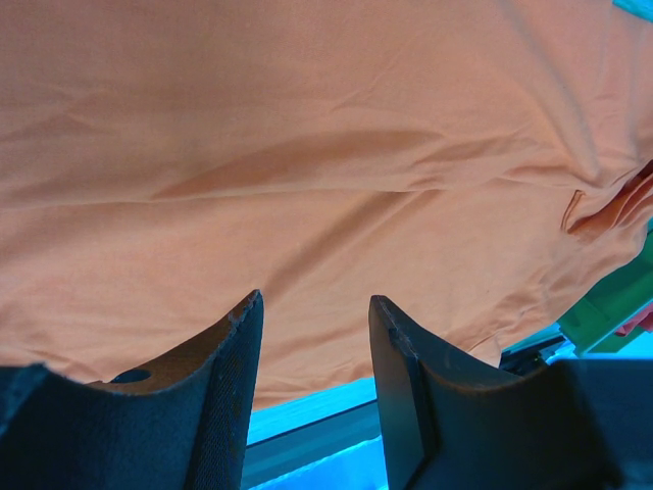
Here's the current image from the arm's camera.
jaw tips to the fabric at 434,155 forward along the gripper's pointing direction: 3.8 inches.
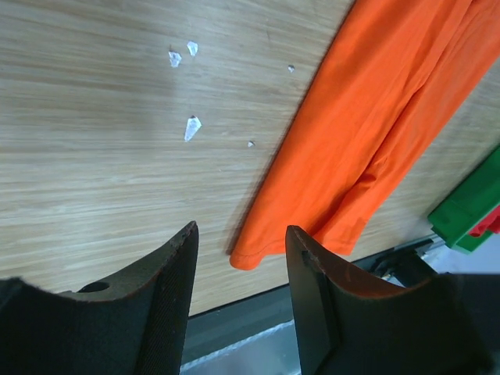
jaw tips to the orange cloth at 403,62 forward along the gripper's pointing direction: 5.4 inches.
